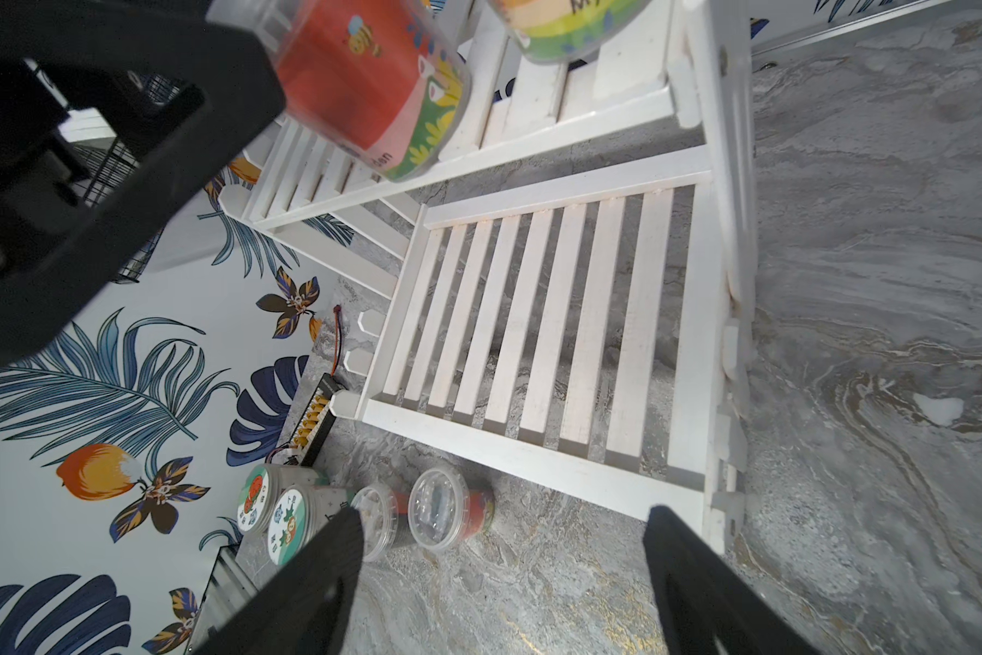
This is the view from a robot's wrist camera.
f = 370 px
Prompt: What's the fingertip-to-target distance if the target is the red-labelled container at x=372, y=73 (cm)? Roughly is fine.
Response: 14 centimetres

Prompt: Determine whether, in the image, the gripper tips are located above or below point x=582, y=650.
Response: above

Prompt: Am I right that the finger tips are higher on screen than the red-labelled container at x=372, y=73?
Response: no

